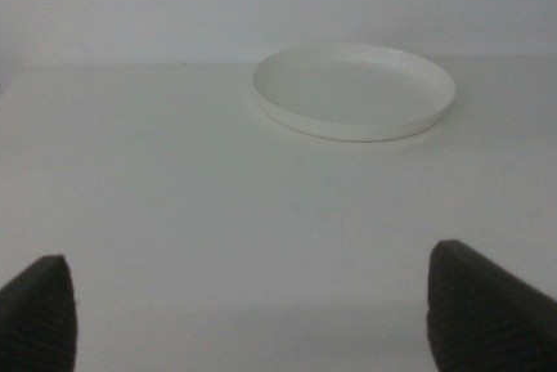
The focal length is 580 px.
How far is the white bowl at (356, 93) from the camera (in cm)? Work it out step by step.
Physical size ≈ 17.9 cm
Edges: (257, 92), (454, 92)
Apparent size = 454 - 257 = 197 px
Distance = focal length × physical size / apparent size = 580 × 17.9 / 197 = 52.7 cm
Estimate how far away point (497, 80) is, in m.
0.59
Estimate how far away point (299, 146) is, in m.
0.48
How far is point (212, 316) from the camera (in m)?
0.32
